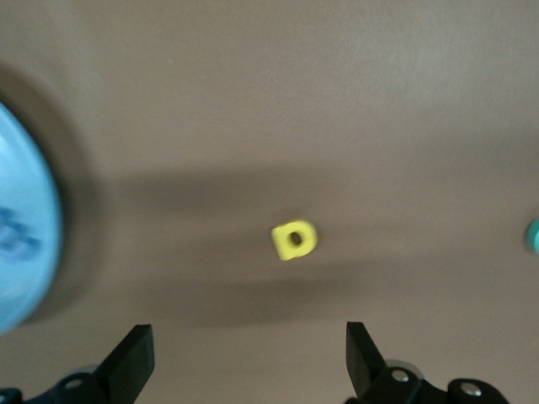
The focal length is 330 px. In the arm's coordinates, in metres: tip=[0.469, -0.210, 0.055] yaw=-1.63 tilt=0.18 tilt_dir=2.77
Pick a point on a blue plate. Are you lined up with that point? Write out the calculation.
Blue plate: pixel (42, 194)
Spot straight below the gripper: (262, 270)
Gap right in the picture ≈ -0.145 m
Gap up in the picture ≈ 0.058 m
Picture right, in the arm's axes = (cos(yaw), sin(yaw)) = (cos(-1.63), sin(-1.63)) = (-0.059, -0.998)
Picture up, in the arm's axes = (-sin(yaw), cos(yaw)) = (0.998, -0.059)
Move = gap right * picture right + gap up * picture up = -0.145 * (-0.059, -0.998) + 0.058 * (0.998, -0.059) = (0.066, 0.141) m
New position = tip + move = (0.469, -0.210) + (0.066, 0.141) = (0.535, -0.069) m
Length of the move = sqrt(0.066^2 + 0.141^2) = 0.156 m
Lined up (within 0.02 m)? 0.156 >= 0.02, so no
